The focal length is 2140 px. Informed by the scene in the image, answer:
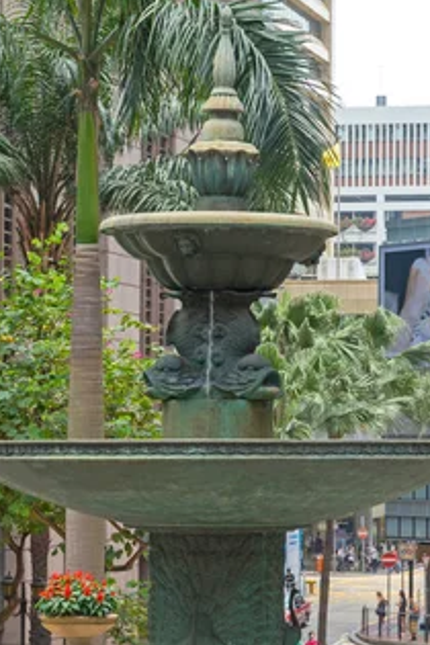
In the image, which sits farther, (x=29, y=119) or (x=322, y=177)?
(x=29, y=119)

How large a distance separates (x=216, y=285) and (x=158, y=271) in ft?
1.35

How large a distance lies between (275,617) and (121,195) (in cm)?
1885

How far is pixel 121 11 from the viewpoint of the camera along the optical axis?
2156 centimetres

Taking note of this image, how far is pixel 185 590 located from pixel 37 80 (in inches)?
618

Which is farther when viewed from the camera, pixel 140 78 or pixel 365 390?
pixel 365 390

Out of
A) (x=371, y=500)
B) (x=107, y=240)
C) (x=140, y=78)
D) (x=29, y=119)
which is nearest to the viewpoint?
(x=371, y=500)

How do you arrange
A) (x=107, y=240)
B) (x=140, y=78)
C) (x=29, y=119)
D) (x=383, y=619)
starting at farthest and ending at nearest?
(x=383, y=619) > (x=107, y=240) > (x=29, y=119) > (x=140, y=78)

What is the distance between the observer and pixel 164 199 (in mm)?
31367

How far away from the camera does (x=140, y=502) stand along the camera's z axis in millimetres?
12893

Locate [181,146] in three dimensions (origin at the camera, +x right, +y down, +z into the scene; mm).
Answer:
(-881, -4595, 55950)

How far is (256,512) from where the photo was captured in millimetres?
12992

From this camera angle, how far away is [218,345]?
1384cm

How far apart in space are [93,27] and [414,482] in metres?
9.48

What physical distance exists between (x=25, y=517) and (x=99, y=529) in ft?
18.4

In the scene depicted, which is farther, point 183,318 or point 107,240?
point 107,240

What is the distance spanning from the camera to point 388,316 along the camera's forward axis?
5919cm

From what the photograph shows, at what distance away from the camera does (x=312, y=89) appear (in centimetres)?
2245

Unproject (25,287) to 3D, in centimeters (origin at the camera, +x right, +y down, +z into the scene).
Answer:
(-251, -46, 2842)

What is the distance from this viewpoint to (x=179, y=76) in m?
21.4

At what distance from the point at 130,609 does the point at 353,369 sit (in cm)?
2866

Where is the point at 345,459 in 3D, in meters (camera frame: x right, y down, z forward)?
(0.76, 0.80, 12.47)

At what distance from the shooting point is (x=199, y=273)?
45.4 feet
